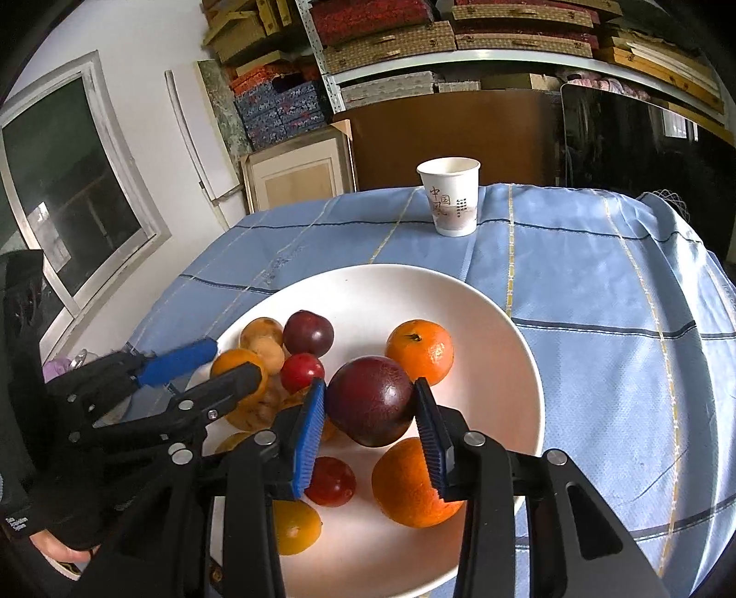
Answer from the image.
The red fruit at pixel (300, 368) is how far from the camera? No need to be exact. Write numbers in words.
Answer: seven inches
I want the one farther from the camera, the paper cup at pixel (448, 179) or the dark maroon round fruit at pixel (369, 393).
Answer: the paper cup
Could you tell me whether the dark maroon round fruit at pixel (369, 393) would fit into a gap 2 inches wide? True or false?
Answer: true
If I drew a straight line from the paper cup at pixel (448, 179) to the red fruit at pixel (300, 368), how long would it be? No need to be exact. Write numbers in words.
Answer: nine inches
